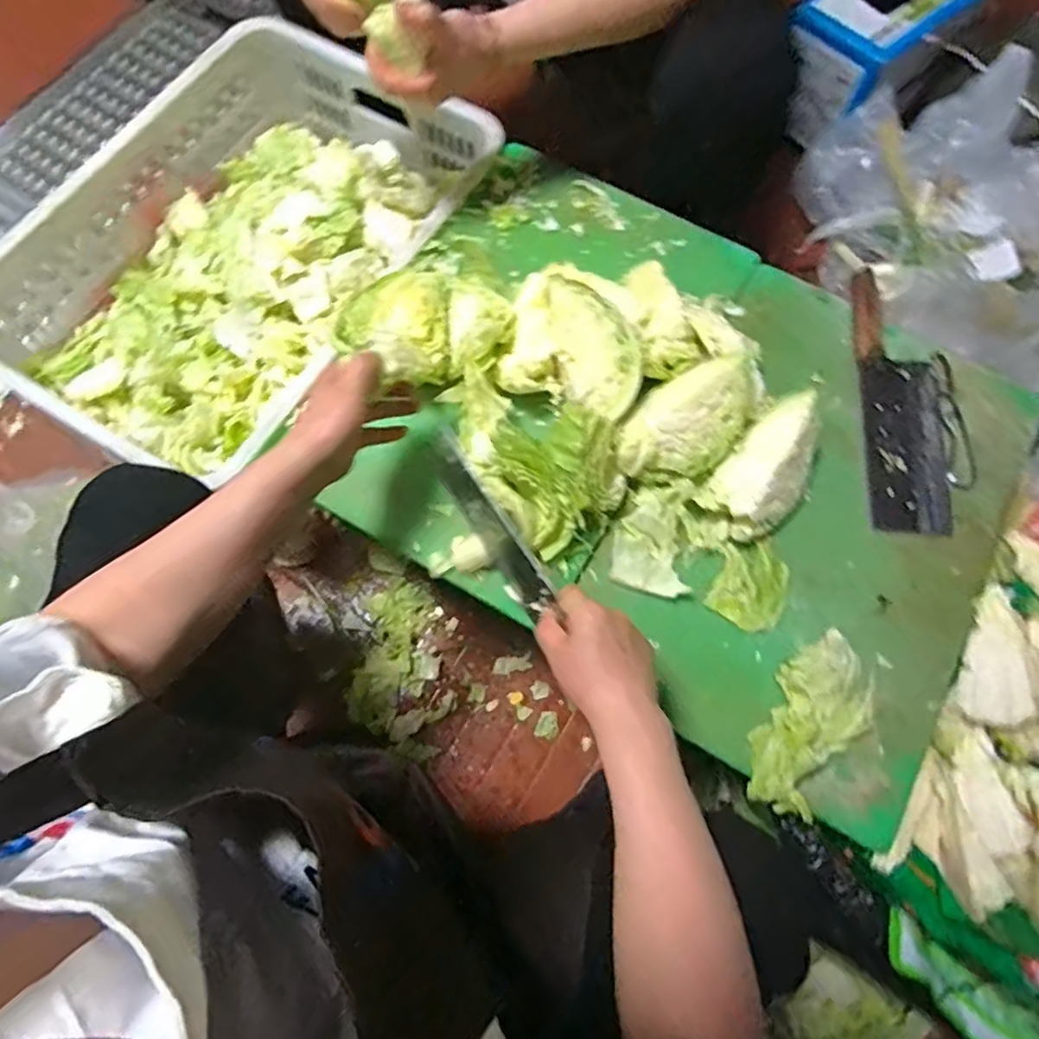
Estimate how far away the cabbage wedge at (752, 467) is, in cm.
65.5
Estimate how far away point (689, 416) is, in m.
0.609
